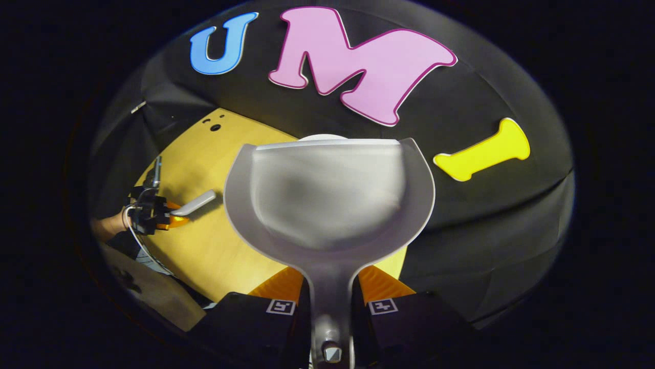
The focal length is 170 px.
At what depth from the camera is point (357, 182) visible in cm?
17.5

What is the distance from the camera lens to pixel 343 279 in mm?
101

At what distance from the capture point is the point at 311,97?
0.37m

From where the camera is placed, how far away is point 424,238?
653 millimetres

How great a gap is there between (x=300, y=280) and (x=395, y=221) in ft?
0.36

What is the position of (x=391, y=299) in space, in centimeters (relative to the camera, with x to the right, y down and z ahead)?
(3.4, 6.9, 6.5)

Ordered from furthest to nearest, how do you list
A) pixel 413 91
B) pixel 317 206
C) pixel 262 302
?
pixel 413 91
pixel 317 206
pixel 262 302

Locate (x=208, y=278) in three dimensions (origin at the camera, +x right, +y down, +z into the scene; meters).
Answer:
(-0.328, 0.277, 0.287)

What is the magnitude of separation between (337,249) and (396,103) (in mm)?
335

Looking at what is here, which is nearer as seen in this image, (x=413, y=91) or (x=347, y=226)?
(x=347, y=226)

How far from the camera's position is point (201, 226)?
357 mm

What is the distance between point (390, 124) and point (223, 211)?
52.2cm

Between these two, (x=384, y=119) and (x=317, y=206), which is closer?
(x=317, y=206)

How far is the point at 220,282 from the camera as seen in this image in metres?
0.30

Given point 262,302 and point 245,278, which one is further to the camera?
point 245,278

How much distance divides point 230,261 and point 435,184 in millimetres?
675

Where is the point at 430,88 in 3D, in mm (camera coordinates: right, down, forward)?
(196, -218, 215)

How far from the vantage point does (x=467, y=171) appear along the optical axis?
0.34 m

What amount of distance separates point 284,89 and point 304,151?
33.3cm

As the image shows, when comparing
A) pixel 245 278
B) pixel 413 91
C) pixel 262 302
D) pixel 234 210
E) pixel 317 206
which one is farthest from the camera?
pixel 245 278

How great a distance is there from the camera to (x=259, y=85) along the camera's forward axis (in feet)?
1.21

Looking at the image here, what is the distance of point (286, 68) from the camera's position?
28.8cm

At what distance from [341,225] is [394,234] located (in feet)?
0.18
